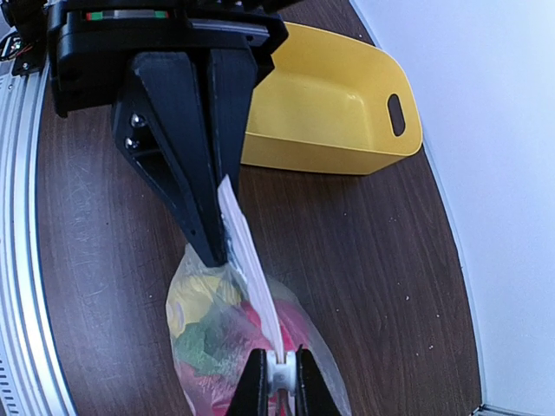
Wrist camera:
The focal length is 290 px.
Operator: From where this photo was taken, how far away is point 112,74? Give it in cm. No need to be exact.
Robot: around 8 cm
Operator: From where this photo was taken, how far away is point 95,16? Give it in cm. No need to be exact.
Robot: around 7 cm
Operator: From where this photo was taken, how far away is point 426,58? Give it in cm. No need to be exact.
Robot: around 53 cm
